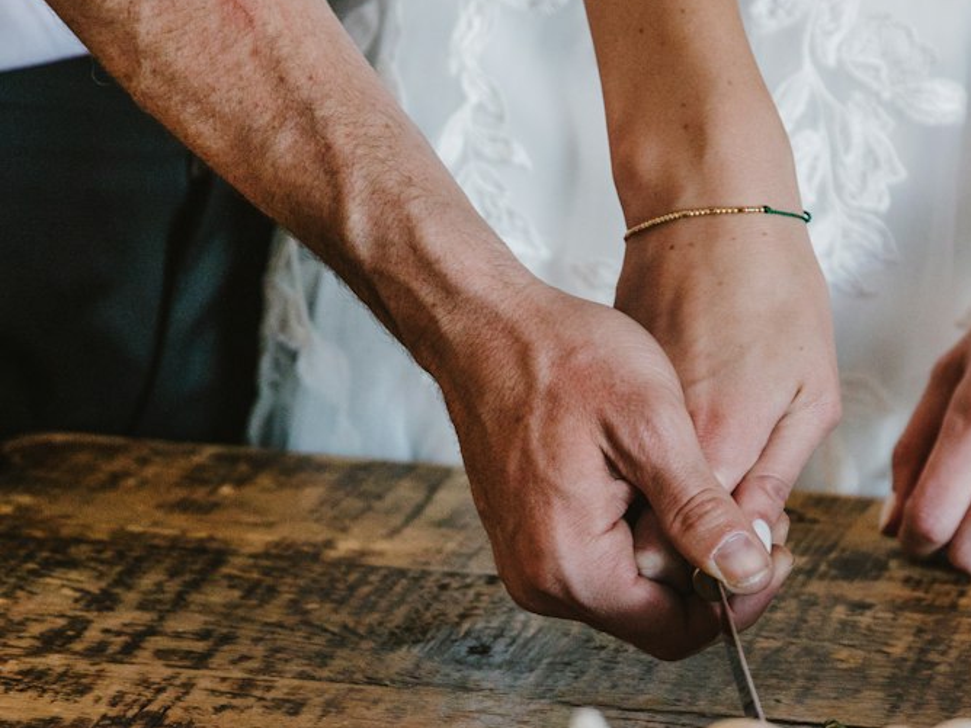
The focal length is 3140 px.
**Question:** how long the beaded bracelet in real life
**Answer:** Best guess, 68 millimetres.

**Question:** Estimate the distance from the camera to the beaded bracelet.
**Answer:** Around 1144 millimetres.

